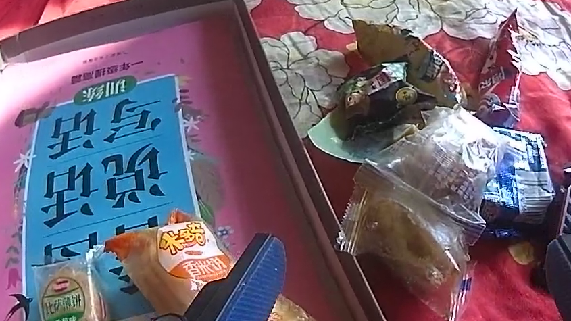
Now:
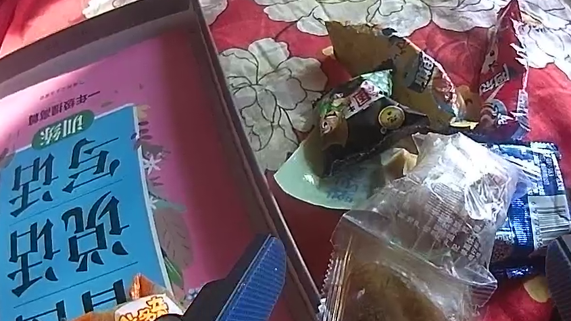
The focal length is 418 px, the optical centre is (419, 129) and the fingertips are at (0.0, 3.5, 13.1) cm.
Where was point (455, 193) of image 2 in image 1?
[455, 147]
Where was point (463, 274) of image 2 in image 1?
[459, 211]
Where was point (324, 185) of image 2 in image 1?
[346, 145]
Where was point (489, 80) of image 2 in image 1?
[487, 79]
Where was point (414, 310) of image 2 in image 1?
[416, 245]
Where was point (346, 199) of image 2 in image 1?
[364, 158]
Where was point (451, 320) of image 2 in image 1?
[446, 253]
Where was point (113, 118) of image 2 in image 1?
[155, 84]
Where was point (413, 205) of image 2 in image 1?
[421, 154]
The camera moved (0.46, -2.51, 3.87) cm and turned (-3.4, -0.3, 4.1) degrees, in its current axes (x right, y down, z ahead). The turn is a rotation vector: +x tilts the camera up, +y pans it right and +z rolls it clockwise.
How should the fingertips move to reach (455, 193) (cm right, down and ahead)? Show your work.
Match in image 1: (455, 147)
Lens distortion: small
With the camera's turn undone = (455, 147) rotated by (3.4, 0.3, -4.1) degrees = (457, 120)
Shift in y = 120 − 193 = -73 px
Pixels from centre = 120 − 129 = -9 px
Depth = (focal length × move down − pixels from centre × move ahead) / shift = (418 × (-2.51) − (-9) × 3.87) / (-73) = (-1049.18 − (-34.83)) / (-73) = -1014.35 / (-73) = 13.9 cm
Right of the camera = (x − centre x) × depth / focal length = (455 − 419) × 13.9 / 418 = 1.2 cm
Down from the camera = (y − centre y) × depth / focal length = (193 − 129) × 13.9 / 418 = 2.1 cm
Offset = (right, down, depth) − fingertips = (1.2, 2.1, 13.9) − (0.0, 3.5, 13.1) = (1.2, -1.4, 0.8) cm
Between the fingers? maybe
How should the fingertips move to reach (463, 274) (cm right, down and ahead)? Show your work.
Match in image 1: (459, 211)
Lens distortion: small
With the camera's turn undone = (459, 211) rotated by (3.4, 0.3, -4.1) degrees = (466, 182)
Shift in y = 182 − 274 = -92 px
Pixels from centre = 182 − 129 = 53 px
Depth = (focal length × move down − pixels from centre × move ahead) / shift = (418 × (-2.51) − 53 × 3.87) / (-92) = (-1049.18 − 205.11) / (-92) = -1254.29 / (-92) = 13.6 cm
Right of the camera ≈ 1.5 cm
Down from the camera ≈ 4.9 cm
Offset = (right, down, depth) − fingertips = (1.5, 4.9, 13.6) − (0.0, 3.5, 13.1) = (1.5, 1.4, 0.5) cm
Between the fingers? maybe
